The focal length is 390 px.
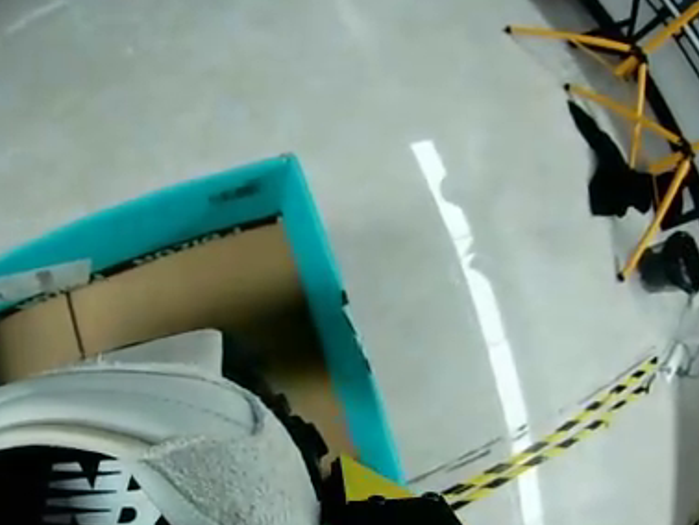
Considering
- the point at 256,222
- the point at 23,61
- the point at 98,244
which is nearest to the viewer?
the point at 98,244

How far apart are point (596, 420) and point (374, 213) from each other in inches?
48.51

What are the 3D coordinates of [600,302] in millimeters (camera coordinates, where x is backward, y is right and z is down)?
(-1395, 1055, 125)

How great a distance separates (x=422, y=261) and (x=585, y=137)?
1139 mm

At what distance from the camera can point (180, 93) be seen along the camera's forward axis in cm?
121.4

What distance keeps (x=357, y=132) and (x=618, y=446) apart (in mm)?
1701

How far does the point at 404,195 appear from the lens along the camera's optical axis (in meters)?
1.286

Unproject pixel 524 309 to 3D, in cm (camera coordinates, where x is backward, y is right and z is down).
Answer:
(-130.0, 62.9, 15.0)

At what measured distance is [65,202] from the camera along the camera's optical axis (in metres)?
1.053

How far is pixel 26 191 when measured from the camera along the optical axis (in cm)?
102.9

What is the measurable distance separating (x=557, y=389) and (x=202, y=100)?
1651 mm

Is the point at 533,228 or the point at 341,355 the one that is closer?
the point at 341,355

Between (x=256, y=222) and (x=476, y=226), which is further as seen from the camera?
(x=476, y=226)

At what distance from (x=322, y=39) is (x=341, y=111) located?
0.370 metres

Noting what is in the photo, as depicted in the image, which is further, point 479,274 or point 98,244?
point 479,274

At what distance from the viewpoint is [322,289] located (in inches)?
11.70

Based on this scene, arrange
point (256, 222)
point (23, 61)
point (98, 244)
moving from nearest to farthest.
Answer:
point (98, 244)
point (256, 222)
point (23, 61)

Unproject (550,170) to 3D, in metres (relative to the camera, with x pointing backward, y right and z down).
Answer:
(-1.461, 0.840, -0.404)

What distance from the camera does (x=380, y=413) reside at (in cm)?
22.3

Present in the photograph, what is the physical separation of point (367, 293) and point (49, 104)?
142.4 cm

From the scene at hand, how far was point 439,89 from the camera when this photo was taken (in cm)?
142.3

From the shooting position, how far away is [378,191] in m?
1.269

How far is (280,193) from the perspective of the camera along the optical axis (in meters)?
0.322
